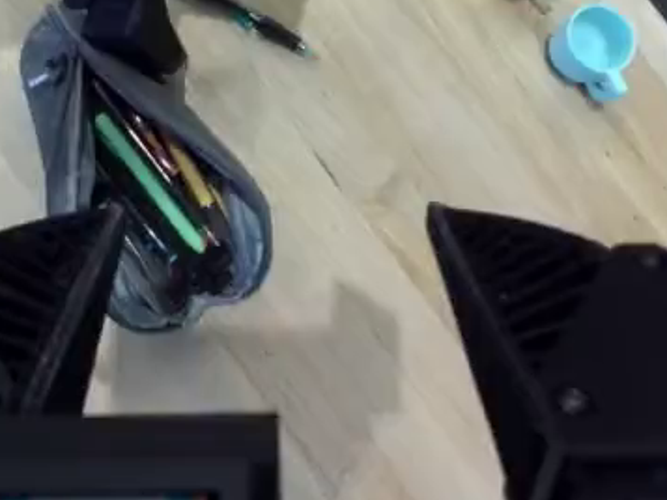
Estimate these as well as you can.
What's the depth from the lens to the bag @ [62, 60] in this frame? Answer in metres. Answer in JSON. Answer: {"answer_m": 0.416}
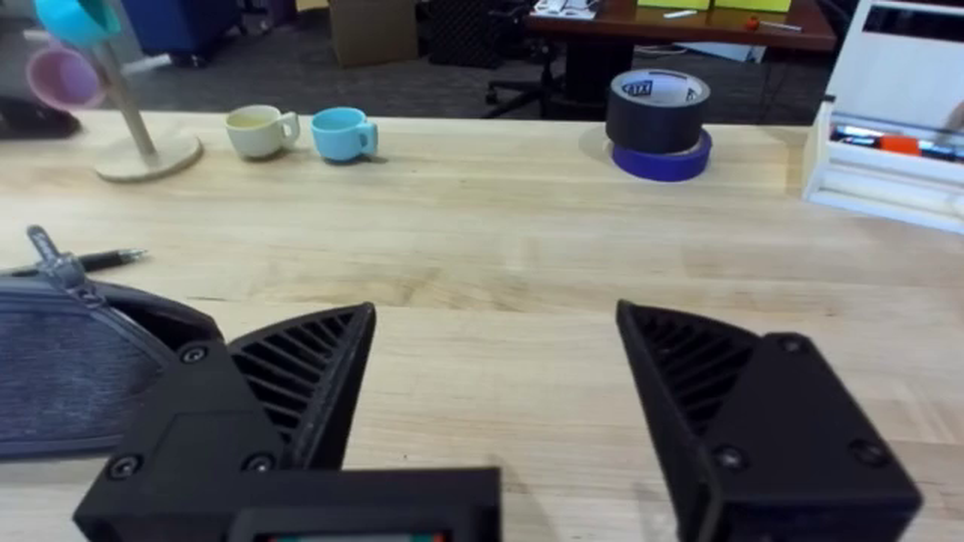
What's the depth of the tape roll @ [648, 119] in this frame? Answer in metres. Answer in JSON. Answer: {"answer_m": 0.509}
